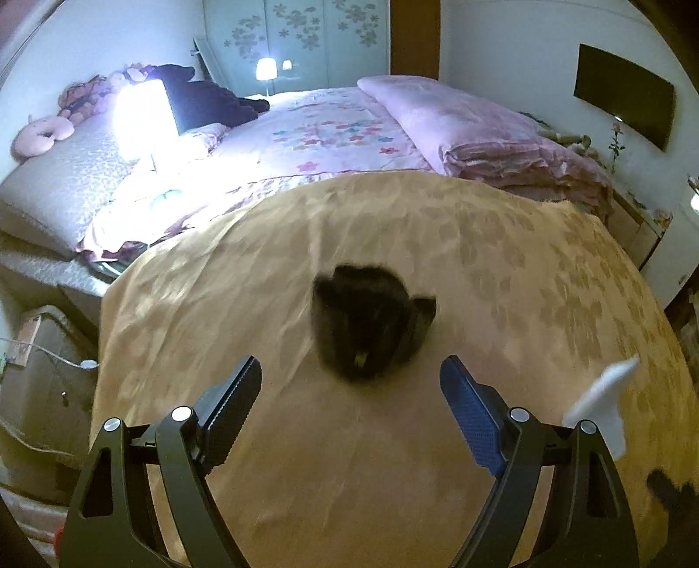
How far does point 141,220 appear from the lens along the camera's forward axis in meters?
0.560

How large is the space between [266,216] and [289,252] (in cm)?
6.2

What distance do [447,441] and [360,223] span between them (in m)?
0.183

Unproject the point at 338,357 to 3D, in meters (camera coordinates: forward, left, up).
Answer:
(0.130, 0.005, -0.033)

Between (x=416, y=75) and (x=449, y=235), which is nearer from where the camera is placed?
(x=449, y=235)

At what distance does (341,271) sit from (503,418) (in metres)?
0.091

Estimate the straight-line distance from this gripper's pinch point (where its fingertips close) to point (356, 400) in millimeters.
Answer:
24

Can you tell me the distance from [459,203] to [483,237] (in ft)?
0.201

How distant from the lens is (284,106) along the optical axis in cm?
127.5

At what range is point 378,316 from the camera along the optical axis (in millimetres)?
123

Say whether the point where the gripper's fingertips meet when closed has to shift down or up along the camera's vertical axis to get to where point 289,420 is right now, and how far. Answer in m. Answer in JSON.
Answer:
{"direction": "down", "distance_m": 0.033}

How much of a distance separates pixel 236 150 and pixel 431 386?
0.950 metres

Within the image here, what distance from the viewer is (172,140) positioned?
1.576ft

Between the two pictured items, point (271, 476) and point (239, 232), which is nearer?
point (271, 476)

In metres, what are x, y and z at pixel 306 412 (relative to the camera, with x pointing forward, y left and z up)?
(0.130, 0.023, -0.064)

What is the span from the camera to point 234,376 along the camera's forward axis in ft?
0.297

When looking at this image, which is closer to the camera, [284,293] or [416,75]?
[284,293]

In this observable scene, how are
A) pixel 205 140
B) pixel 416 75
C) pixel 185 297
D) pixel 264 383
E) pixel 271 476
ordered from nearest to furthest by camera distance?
pixel 271 476
pixel 264 383
pixel 185 297
pixel 205 140
pixel 416 75

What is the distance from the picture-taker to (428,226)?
228 mm

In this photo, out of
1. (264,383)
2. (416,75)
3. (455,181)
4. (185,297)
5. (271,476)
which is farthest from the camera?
(416,75)

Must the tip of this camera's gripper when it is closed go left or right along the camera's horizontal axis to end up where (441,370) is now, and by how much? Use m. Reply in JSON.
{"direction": "right", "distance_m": 0.041}

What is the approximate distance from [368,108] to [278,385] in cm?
132.2

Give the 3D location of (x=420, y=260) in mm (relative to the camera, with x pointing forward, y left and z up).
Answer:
(201, -54, 23)

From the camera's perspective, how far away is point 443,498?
0.322 feet

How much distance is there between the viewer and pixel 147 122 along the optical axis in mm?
402

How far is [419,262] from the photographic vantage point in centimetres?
20.0

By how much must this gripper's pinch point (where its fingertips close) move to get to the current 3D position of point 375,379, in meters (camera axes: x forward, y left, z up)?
(0.012, -0.015, -0.014)
